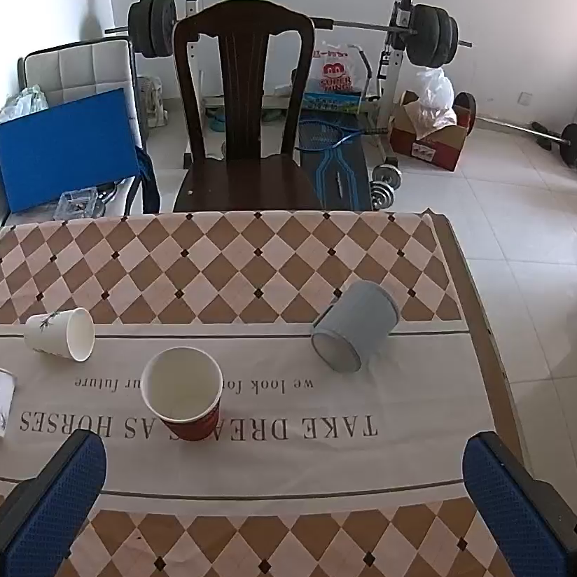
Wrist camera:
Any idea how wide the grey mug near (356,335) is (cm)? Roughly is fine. About 8 centimeters.
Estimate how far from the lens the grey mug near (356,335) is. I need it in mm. About 522 millimeters.
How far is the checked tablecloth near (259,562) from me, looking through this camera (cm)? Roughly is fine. Its depth is about 43 centimeters.
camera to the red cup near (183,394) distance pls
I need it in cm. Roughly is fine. It's about 48 centimeters away.
